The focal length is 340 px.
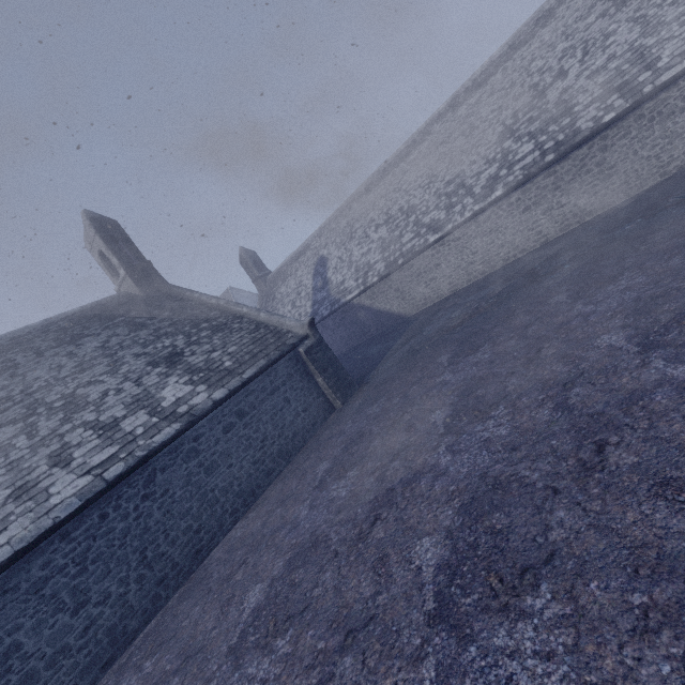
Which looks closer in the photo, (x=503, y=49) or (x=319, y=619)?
(x=319, y=619)

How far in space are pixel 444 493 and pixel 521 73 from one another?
794 inches

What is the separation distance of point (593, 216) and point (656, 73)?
4.65 m

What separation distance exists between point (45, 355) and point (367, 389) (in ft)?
35.4

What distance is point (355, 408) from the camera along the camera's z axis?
1129 centimetres

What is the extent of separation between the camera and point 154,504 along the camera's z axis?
797 cm

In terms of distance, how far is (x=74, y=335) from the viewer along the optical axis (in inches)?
485

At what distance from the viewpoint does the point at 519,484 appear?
4.34 meters

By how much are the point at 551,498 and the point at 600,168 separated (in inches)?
578

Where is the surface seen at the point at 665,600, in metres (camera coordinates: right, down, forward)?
(2.40, 1.92, 2.55)

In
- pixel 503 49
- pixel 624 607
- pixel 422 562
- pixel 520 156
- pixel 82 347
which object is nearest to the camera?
pixel 624 607

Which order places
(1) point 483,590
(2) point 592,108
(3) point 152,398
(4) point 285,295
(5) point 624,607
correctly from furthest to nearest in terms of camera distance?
(4) point 285,295, (2) point 592,108, (3) point 152,398, (1) point 483,590, (5) point 624,607

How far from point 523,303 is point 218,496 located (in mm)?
10082

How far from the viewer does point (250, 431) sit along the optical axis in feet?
33.3

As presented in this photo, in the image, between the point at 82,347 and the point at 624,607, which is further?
the point at 82,347

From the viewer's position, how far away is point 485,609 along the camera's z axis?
328 cm

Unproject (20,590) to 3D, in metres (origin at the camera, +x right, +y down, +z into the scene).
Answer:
(-5.83, 4.49, 6.20)

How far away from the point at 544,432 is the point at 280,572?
4.84 meters

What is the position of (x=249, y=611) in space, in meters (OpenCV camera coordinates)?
(-1.47, 4.28, 5.45)

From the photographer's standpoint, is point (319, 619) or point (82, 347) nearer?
point (319, 619)

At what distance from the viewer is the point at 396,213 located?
20.8m

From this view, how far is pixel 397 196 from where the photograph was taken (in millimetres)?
21297

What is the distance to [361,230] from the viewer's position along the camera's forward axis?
76.4 ft
